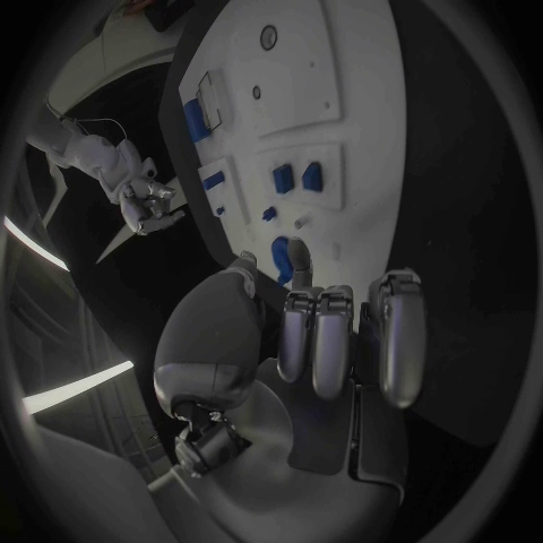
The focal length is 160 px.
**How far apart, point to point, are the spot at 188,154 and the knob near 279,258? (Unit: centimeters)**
38.9

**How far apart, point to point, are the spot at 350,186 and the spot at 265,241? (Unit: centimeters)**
18.5

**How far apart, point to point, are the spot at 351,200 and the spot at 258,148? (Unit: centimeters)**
13.0

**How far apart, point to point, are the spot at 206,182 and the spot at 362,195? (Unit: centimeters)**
23.8

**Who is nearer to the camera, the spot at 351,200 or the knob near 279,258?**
spot at 351,200

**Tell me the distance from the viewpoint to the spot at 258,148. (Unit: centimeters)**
18.0

